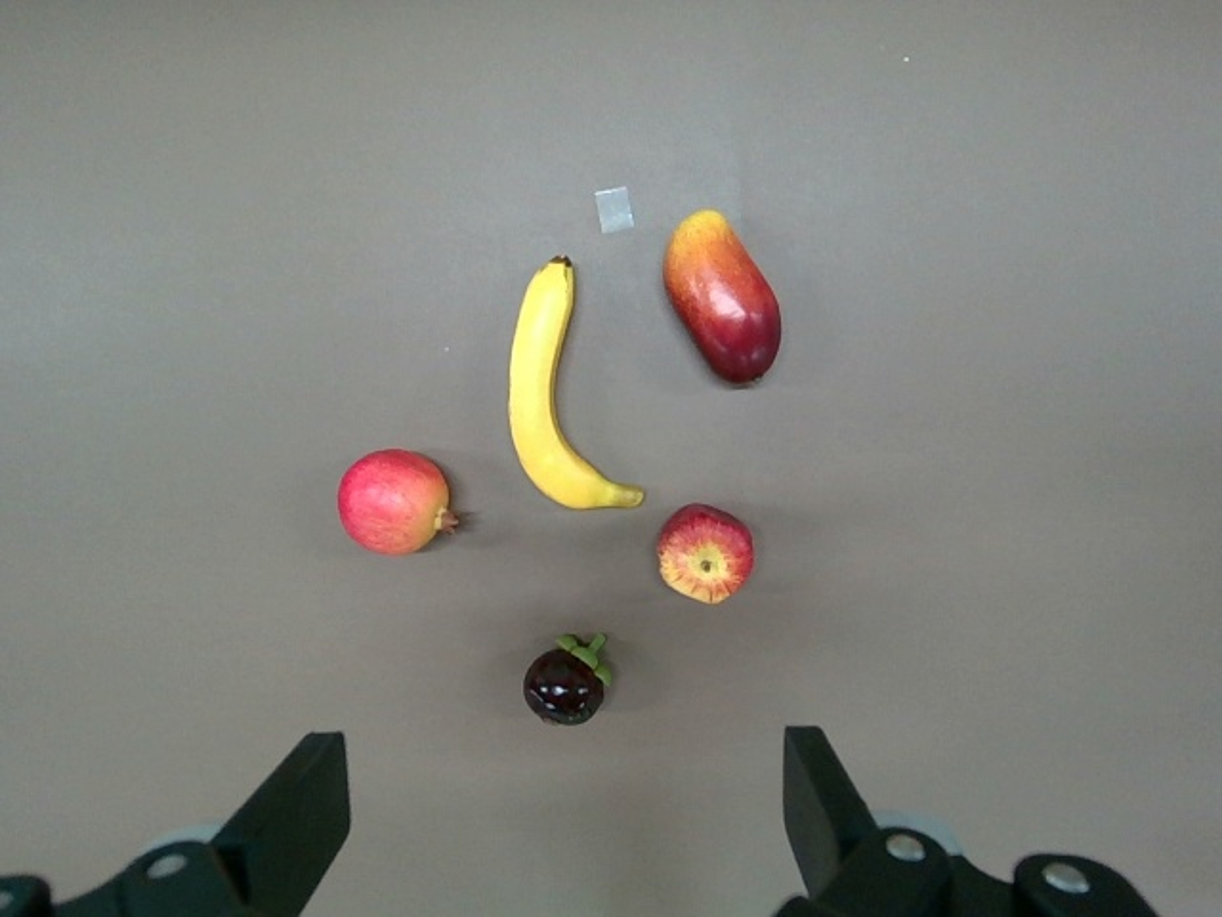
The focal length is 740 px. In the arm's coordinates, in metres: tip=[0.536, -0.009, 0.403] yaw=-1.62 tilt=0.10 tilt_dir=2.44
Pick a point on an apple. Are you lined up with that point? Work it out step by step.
Apple: pixel (707, 549)
Going straight down, the gripper lands at: (635, 459)
Gap right in the picture: about 0.052 m
Gap up in the picture: about -0.054 m
Picture right, in the arm's axes = (cos(yaw), sin(yaw)) = (cos(-1.62), sin(-1.62)) = (-0.049, -0.999)
Picture up, in the arm's axes = (-sin(yaw), cos(yaw)) = (0.999, -0.049)
Move = gap right * picture right + gap up * picture up = 0.052 * (-0.049, -0.999) + (-0.054) * (0.999, -0.049) = (-0.056, -0.049) m
Target = tip + move = (0.536, -0.009) + (-0.056, -0.049) = (0.480, -0.058) m
Distance to move = sqrt((-0.056)^2 + (-0.049)^2) = 0.074 m
Lined up (within 0.02 m)? 0.074 >= 0.02, so no
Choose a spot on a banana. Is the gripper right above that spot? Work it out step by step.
Banana: pixel (554, 467)
Going straight down, the gripper lands at: (635, 459)
Gap right in the picture: about -0.057 m
Gap up in the picture: about 0.001 m
Picture right, in the arm's axes = (cos(yaw), sin(yaw)) = (cos(-1.62), sin(-1.62)) = (-0.049, -0.999)
Picture up, in the arm's axes = (-sin(yaw), cos(yaw)) = (0.999, -0.049)
Move = gap right * picture right + gap up * picture up = -0.057 * (-0.049, -0.999) + 0.001 * (0.999, -0.049) = (0.004, 0.057) m
Target = tip + move = (0.536, -0.009) + (0.004, 0.057) = (0.540, 0.048) m
Distance to move = sqrt(0.004^2 + 0.057^2) = 0.057 m
Lined up (within 0.02 m)? 0.057 >= 0.02, so no
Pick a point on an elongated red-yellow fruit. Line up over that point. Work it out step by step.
Elongated red-yellow fruit: pixel (722, 300)
Going straight down, the gripper lands at: (635, 459)
Gap right in the picture: about 0.061 m
Gap up in the picture: about 0.115 m
Picture right, in the arm's axes = (cos(yaw), sin(yaw)) = (cos(-1.62), sin(-1.62)) = (-0.049, -0.999)
Picture up, in the arm's axes = (-sin(yaw), cos(yaw)) = (0.999, -0.049)
Move = gap right * picture right + gap up * picture up = 0.061 * (-0.049, -0.999) + 0.115 * (0.999, -0.049) = (0.112, -0.067) m
Target = tip + move = (0.536, -0.009) + (0.112, -0.067) = (0.648, -0.076) m
Distance to move = sqrt(0.112^2 + (-0.067)^2) = 0.131 m
Already lined up (within 0.02 m)? 0.131 >= 0.02, so no
